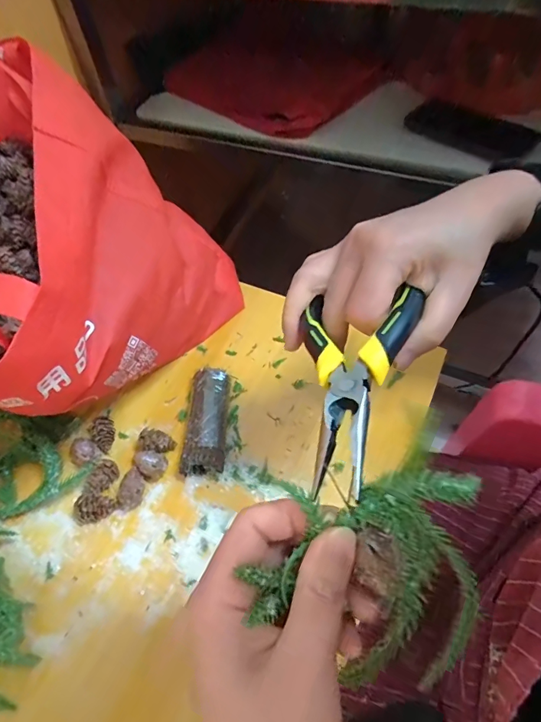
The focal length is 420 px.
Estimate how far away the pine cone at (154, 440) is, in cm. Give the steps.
Opposite edges: (137, 439), (176, 444)
Physical size ≈ 3.8 cm
Size in pixels = √((176 − 137)² + (444 − 439)²) = 39 px
Distance from the camera = focal length × physical size / size in pixels = 420 × 3.8 / 39 = 40.9 cm
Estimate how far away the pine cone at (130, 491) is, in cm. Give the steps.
Opposite edges: (136, 467), (123, 510)
Physical size ≈ 4.1 cm
Size in pixels = √((136 − 123)² + (510 − 467)²) = 45 px
Distance from the camera = focal length × physical size / size in pixels = 420 × 4.1 / 45 = 38.3 cm
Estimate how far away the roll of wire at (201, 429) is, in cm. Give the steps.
Opposite edges: (216, 368), (200, 475)
Physical size ≈ 10.5 cm
Size in pixels = √((216 − 200)² + (475 − 368)²) = 108 px
Distance from the camera = focal length × physical size / size in pixels = 420 × 10.5 / 108 = 40.8 cm
